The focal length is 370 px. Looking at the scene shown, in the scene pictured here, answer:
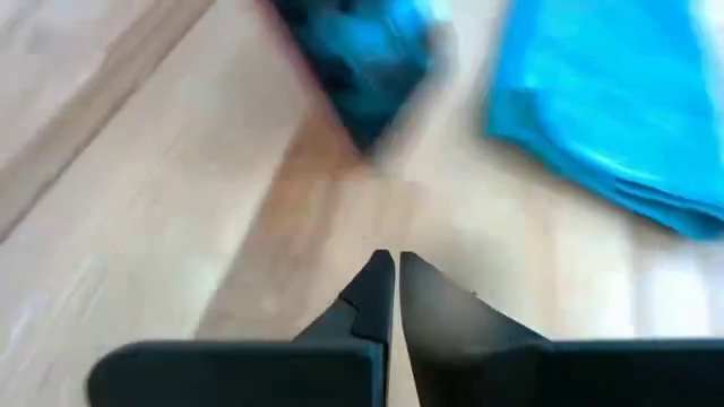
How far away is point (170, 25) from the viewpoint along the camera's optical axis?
0.18 metres

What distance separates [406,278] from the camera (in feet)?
0.29

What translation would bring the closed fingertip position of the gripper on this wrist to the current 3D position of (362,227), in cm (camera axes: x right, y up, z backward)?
(-1.1, 1.0, -5.2)

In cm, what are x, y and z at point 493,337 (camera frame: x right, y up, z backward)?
(2.1, -2.1, -6.0)

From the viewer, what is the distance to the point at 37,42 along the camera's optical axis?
0.532 ft

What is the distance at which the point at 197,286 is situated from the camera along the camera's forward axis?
0.13m

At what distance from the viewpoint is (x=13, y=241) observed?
0.404 feet

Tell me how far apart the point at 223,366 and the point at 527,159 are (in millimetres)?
198

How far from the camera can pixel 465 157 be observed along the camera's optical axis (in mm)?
192

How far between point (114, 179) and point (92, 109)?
0.04 meters

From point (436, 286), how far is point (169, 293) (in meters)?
0.10

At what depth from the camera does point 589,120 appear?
194 mm

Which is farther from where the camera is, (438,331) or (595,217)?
(595,217)

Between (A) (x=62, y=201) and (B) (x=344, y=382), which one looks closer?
(B) (x=344, y=382)

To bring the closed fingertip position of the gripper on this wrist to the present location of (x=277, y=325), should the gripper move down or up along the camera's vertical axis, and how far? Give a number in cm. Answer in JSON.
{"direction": "down", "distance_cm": 2.5}

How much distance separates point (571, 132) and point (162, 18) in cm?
21.5

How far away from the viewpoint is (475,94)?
0.702 ft

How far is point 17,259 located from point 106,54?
9.9 cm

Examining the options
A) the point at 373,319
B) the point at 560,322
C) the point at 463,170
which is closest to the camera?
the point at 373,319

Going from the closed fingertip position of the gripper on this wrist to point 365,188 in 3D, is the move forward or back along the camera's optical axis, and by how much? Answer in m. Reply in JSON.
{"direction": "forward", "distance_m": 0.061}

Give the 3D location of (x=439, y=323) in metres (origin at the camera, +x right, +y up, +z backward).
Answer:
(0.013, -0.021, -0.066)

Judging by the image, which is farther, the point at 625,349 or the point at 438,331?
the point at 438,331

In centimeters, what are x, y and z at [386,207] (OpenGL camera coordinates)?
(1.0, 0.0, -16.9)

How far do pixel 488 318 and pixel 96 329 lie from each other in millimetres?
125

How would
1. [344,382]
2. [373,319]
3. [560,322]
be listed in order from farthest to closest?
[560,322]
[373,319]
[344,382]

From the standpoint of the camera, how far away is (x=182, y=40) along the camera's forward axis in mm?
179

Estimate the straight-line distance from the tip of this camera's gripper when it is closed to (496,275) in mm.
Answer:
75
